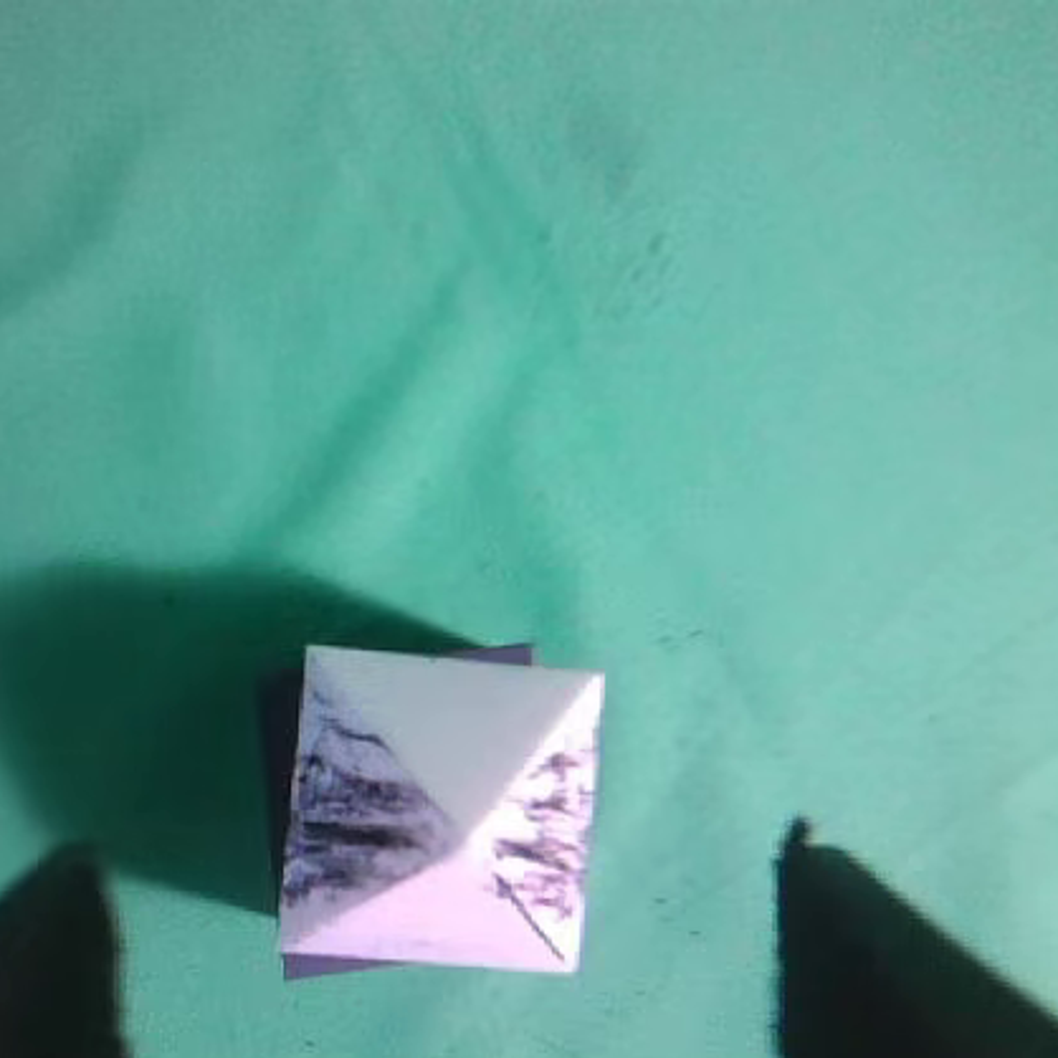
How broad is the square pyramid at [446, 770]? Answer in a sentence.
The square pyramid at [446, 770] is approximately 6 cm in width.
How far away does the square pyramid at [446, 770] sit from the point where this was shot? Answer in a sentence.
From the viewpoint of this photo, the square pyramid at [446, 770] is 24 cm away.
